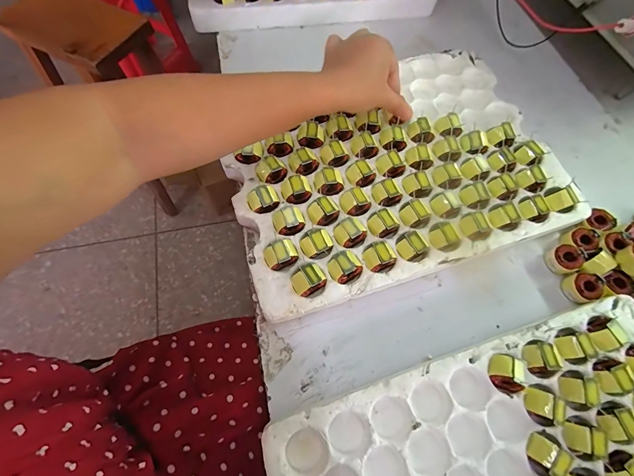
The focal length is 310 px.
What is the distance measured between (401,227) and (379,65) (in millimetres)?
166

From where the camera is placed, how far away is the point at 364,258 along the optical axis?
31.8cm

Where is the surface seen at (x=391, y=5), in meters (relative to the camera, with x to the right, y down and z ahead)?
(0.117, -0.367, 0.496)

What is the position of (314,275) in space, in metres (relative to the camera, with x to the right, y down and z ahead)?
(-0.002, 0.036, 0.296)

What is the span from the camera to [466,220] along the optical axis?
33.3cm

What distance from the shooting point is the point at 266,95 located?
10.11 inches

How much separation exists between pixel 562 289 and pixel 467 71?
0.307 meters

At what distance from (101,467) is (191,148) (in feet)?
0.782

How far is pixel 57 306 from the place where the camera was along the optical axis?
99.1 cm

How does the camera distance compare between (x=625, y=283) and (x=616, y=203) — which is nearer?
(x=625, y=283)

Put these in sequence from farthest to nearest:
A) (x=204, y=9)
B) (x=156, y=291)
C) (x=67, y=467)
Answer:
1. (x=156, y=291)
2. (x=204, y=9)
3. (x=67, y=467)

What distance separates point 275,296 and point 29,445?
0.604 feet

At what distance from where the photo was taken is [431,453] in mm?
266

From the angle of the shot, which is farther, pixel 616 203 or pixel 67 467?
pixel 616 203

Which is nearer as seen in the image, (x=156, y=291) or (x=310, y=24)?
(x=310, y=24)

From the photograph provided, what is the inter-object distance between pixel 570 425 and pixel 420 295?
0.525 ft

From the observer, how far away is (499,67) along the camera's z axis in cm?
48.6

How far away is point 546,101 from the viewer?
0.454 m

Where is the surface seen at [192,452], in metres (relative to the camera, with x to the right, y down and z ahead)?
(-0.134, 0.230, 0.337)

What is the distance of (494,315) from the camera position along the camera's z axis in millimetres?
334

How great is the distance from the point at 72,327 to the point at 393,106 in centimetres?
113.8

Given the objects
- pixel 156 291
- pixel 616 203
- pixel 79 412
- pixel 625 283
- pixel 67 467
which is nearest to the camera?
pixel 67 467

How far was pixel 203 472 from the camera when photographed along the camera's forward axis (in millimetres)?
336
